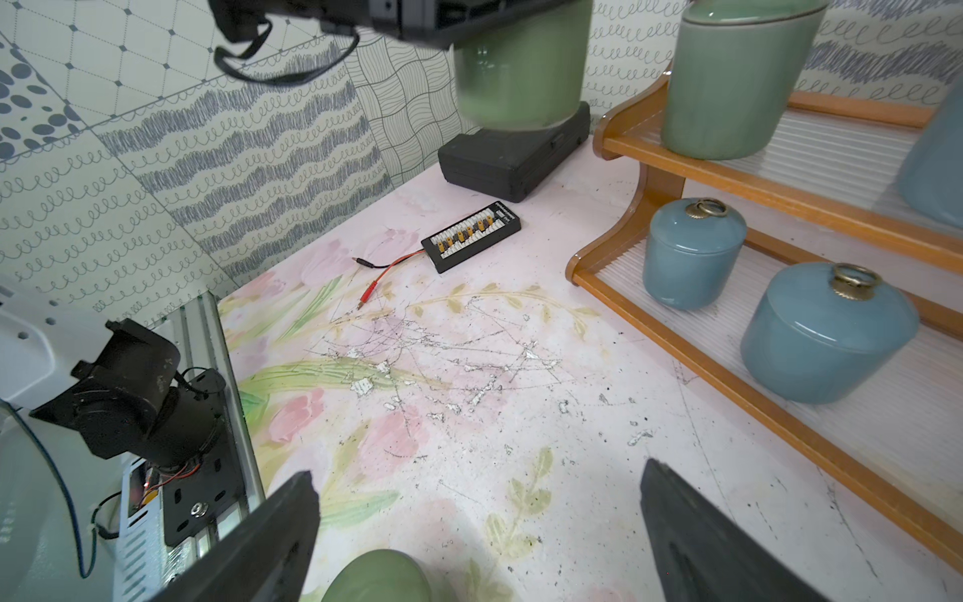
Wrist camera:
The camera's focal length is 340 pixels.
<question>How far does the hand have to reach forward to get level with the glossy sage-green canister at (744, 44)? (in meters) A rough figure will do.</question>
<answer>around 0.19 m</answer>
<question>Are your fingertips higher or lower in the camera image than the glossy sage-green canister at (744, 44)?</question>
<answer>lower</answer>
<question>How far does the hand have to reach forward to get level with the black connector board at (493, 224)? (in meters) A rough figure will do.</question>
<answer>around 0.43 m</answer>
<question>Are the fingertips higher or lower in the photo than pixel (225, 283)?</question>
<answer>lower</answer>
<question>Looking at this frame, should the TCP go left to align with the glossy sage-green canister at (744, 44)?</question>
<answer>no</answer>
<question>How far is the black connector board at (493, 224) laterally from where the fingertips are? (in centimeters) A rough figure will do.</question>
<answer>right: 2 cm</answer>
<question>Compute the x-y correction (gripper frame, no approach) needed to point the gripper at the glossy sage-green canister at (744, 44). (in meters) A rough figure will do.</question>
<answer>right: 0.16 m / up: 0.12 m</answer>
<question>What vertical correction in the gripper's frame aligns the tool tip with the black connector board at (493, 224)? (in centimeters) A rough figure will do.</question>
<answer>down: 5 cm</answer>
